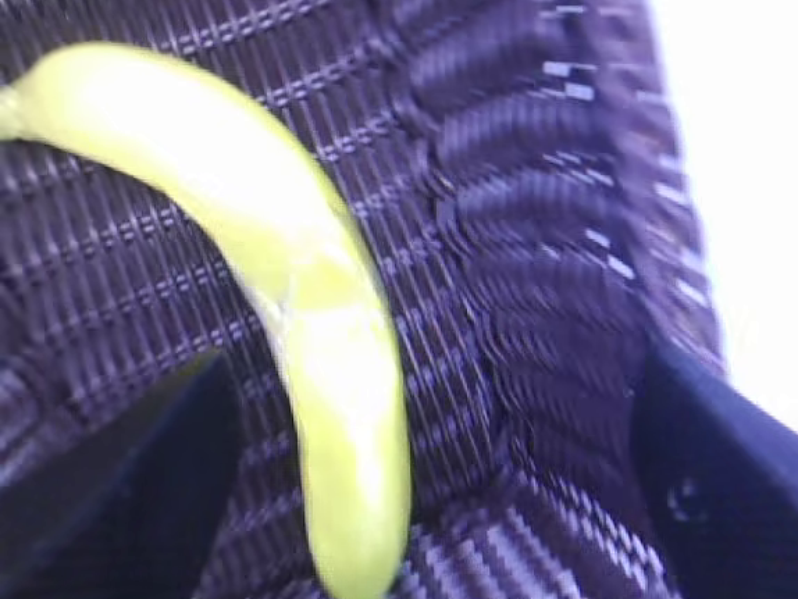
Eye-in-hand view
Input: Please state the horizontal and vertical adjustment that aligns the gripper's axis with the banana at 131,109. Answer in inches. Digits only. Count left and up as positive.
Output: 3.2, 1.3
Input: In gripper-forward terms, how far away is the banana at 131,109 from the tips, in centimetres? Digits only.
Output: 8.7
